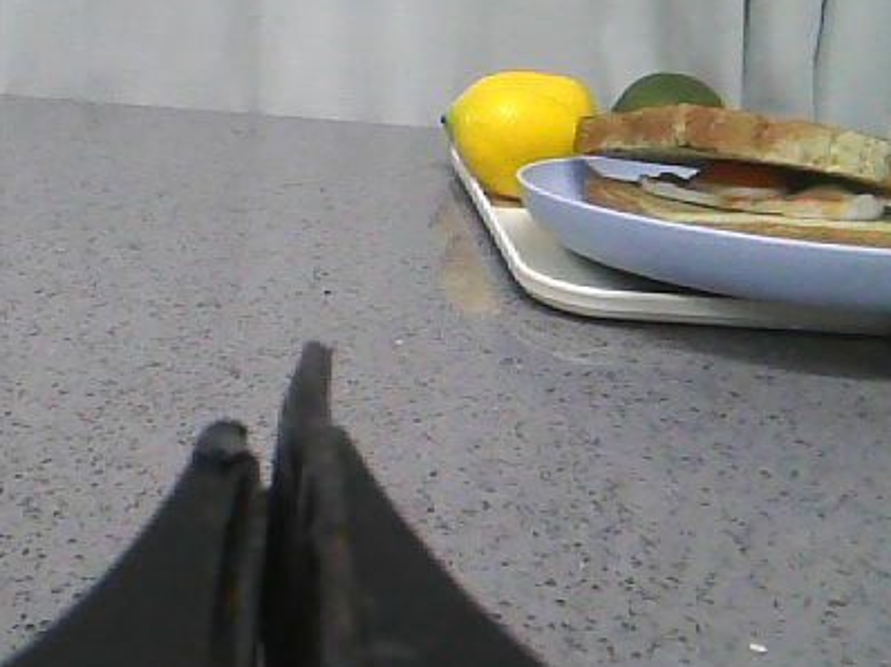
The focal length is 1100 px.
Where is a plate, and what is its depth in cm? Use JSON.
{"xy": [704, 258], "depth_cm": 41.0}
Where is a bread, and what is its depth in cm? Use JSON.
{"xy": [670, 133], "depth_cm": 46.3}
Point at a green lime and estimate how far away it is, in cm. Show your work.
Position in the image: (666, 88)
Edges: (622, 92), (709, 88)
Apparent size = sqrt((709 - 622)**2 + (92 - 88)**2) = 87 px
Physical size ~ 5.0 cm
Depth = focal length * physical size / apparent size = 1100 * 5.0 / 87 = 63.2 cm
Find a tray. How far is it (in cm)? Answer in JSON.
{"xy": [576, 285], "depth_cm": 47.8}
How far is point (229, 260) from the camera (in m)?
0.494
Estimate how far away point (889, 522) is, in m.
0.317
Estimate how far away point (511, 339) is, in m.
0.426
